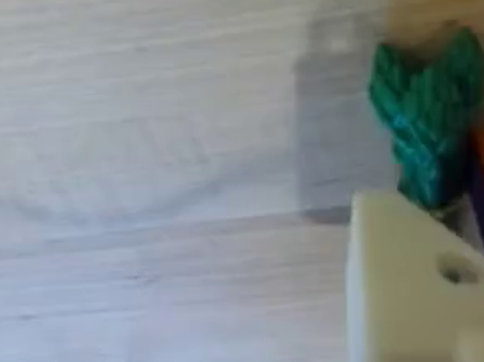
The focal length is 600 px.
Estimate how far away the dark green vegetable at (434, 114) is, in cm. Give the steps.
Actual size: about 4.5 cm
Edge pixels: (425, 64), (452, 201)
Size in pixels = sqrt((452 - 425)^2 + (201 - 64)^2) = 140 px
Depth = focal length * actual size / size in pixels = 600 * 4.5 / 140 = 19.3 cm
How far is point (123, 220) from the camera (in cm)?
21.5
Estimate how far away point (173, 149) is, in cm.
19.9
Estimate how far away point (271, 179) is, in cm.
20.6
